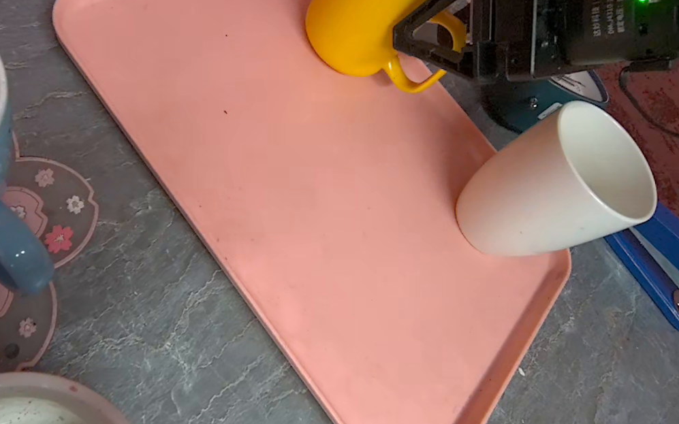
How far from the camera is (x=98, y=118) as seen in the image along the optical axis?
0.884 feet

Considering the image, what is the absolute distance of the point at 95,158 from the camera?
0.259 m

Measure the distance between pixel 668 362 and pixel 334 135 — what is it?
34.6 cm

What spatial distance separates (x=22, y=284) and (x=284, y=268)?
0.169 metres

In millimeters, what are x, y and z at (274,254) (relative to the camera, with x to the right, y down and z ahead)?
(-44, 26, 299)

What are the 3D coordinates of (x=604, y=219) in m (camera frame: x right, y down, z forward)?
(0.153, 0.004, 0.318)

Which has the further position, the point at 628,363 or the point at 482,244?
the point at 628,363

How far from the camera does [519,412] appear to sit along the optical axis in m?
0.361

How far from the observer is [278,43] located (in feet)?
1.222

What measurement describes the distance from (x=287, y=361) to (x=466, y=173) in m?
0.230

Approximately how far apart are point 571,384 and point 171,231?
0.321 m

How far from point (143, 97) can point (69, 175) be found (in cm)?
7.3

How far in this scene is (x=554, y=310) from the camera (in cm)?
42.2

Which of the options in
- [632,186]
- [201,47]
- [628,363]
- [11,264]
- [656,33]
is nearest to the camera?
[11,264]

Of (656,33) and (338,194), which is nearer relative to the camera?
(656,33)

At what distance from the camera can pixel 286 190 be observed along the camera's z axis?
12.67 inches

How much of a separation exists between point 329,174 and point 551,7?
0.160 m

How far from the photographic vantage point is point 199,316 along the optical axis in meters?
0.260

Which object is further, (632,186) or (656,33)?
(632,186)

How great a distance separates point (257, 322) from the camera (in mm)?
279

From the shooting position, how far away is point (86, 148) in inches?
10.17

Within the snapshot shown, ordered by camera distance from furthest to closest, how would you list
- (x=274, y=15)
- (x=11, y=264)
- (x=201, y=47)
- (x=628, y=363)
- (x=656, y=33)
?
(x=628, y=363)
(x=274, y=15)
(x=201, y=47)
(x=656, y=33)
(x=11, y=264)

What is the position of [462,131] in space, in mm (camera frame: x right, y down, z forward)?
(102, -68, 442)
